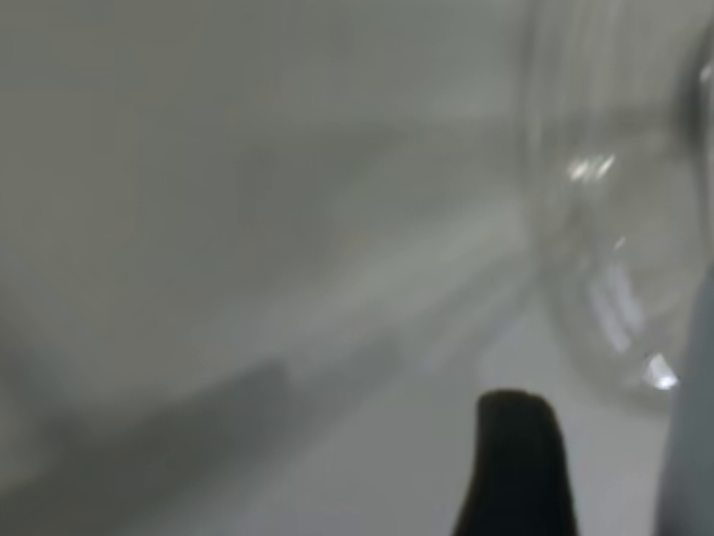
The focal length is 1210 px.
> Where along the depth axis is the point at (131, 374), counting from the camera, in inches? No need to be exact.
About 5 in.
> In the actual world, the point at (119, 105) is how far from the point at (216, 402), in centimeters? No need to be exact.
About 3 cm.
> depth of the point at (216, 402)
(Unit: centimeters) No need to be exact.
About 14 cm.
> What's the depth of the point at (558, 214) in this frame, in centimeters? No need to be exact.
About 19 cm.
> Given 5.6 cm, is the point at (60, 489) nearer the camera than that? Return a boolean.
False
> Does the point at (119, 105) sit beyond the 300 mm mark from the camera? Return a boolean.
False
